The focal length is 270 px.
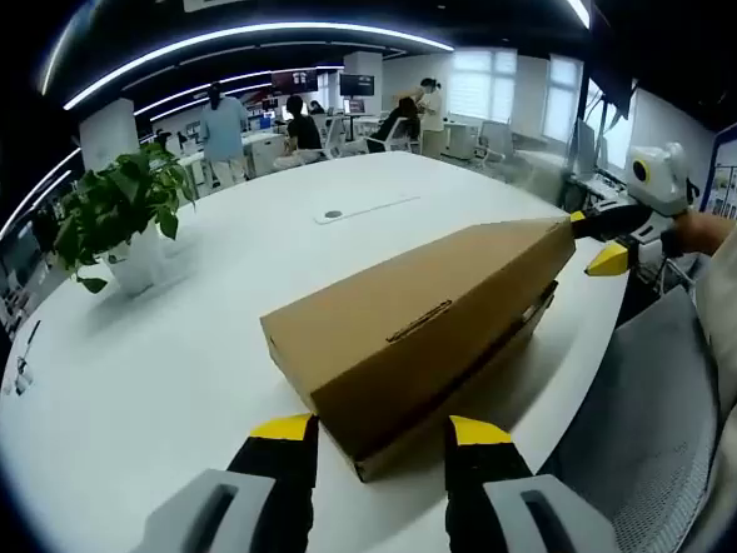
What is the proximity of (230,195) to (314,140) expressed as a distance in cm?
197.8

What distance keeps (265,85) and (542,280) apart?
6.629m

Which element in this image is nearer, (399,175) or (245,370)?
(245,370)

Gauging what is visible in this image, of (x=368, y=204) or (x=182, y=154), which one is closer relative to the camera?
(x=368, y=204)

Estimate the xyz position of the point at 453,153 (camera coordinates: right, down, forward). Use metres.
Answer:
(1.488, -2.240, 4.199)

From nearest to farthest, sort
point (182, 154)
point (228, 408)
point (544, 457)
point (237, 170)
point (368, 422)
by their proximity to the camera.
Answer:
1. point (368, 422)
2. point (544, 457)
3. point (228, 408)
4. point (237, 170)
5. point (182, 154)

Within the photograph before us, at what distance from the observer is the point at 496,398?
23.9 centimetres

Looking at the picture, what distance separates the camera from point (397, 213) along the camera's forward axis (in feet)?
1.998

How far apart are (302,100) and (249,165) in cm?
95.5

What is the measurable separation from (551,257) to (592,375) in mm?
210

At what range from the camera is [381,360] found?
110 millimetres

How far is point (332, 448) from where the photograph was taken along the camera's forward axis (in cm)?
20.9

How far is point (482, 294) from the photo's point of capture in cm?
14.1

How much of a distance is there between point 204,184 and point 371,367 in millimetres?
3679

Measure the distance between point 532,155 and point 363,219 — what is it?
6.658 feet

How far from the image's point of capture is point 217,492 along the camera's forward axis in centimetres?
4.4

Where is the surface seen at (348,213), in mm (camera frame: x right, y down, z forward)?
(-48, -150, 614)

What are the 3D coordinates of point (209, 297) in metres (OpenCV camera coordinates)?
(-0.271, 0.030, 0.390)

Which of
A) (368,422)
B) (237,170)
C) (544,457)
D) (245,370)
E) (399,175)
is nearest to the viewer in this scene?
(368,422)

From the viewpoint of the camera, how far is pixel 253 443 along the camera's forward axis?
0.077 metres

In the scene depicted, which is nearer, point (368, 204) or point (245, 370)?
point (245, 370)

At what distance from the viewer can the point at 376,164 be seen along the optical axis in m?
1.017

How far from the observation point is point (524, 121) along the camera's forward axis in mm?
3275
